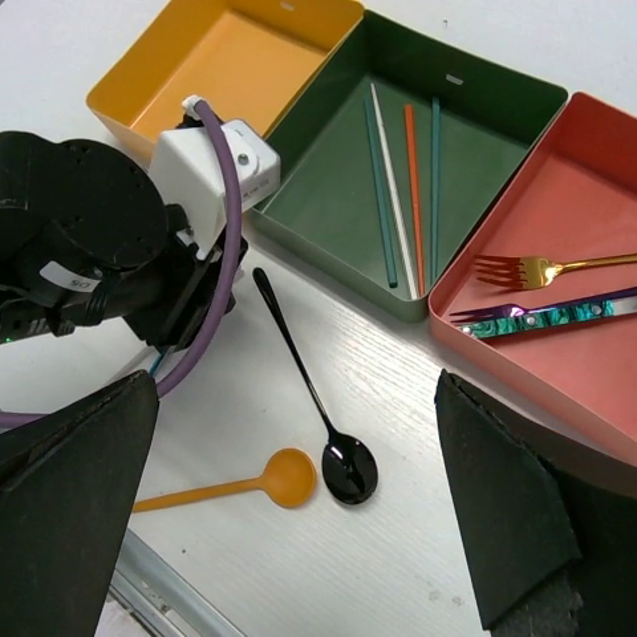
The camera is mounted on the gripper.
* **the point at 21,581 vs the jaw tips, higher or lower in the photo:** Lower
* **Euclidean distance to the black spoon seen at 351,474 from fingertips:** 23.4cm
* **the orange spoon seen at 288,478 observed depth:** 38.0cm
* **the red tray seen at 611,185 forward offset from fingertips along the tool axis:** 26.8cm
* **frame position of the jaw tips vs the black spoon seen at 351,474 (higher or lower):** Higher
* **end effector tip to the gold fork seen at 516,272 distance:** 30.1cm
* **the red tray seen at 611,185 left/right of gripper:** Right
